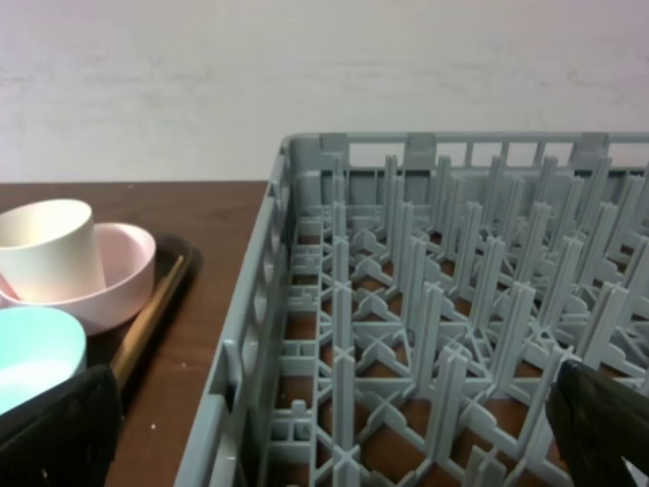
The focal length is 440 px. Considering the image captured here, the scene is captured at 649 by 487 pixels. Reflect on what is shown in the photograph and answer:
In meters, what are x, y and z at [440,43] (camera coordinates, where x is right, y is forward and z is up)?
(0.140, 0.525, 0.241)

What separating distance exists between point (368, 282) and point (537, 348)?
0.15 m

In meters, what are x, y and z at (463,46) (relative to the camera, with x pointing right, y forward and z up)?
(0.168, 0.525, 0.238)

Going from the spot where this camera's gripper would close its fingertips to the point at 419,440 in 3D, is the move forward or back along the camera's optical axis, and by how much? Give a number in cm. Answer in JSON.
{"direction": "forward", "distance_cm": 16.4}

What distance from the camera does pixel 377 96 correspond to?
55.9 centimetres

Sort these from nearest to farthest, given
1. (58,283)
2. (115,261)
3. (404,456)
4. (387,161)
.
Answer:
(404,456) → (58,283) → (115,261) → (387,161)

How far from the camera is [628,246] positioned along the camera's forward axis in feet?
1.46

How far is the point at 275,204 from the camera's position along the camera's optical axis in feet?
1.08

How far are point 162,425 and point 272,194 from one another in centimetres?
18.1

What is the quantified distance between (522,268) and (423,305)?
0.16 metres

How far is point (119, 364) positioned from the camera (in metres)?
0.30

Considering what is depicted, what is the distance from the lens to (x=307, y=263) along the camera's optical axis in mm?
417

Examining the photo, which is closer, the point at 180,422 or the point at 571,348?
the point at 180,422

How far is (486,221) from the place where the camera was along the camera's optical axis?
47.3 cm

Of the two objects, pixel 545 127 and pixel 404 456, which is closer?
pixel 404 456

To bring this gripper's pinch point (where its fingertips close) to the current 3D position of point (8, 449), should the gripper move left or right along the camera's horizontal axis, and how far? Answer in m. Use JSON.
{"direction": "left", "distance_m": 0.047}

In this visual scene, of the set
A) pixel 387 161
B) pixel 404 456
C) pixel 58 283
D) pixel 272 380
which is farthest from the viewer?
pixel 387 161

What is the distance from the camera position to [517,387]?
285 millimetres

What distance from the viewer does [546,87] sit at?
54.3 centimetres

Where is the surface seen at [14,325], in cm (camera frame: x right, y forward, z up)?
(-21.1, 29.8, -5.6)

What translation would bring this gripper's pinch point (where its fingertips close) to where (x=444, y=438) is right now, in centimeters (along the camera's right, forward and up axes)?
(6.7, 15.1, -7.5)

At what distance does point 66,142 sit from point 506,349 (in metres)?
0.60

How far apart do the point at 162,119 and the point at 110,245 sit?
24.6cm

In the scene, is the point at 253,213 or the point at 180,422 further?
the point at 253,213

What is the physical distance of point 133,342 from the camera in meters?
0.32

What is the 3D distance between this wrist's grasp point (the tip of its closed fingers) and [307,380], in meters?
0.22

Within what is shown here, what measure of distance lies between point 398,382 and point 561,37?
0.47 metres
